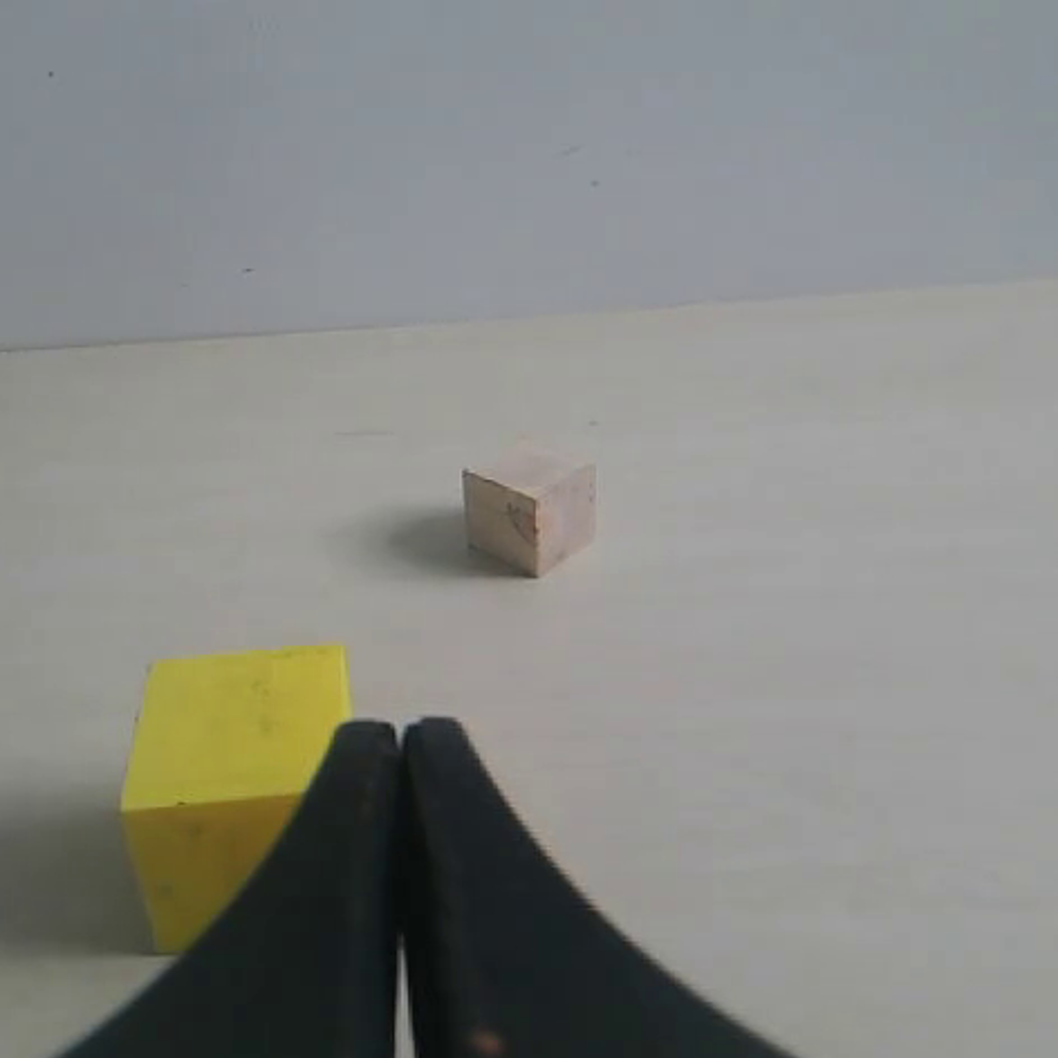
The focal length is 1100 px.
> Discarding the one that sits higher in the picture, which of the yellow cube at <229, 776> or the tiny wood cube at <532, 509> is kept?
the yellow cube
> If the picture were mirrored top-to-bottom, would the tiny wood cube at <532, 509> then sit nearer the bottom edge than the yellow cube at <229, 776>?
yes
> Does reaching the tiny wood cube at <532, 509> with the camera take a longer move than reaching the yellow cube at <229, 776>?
yes
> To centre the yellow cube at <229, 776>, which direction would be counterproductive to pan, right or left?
right
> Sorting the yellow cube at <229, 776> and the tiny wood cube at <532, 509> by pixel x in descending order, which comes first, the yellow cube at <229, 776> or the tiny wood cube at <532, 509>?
the tiny wood cube
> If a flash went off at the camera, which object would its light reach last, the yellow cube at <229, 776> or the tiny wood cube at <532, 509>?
the tiny wood cube
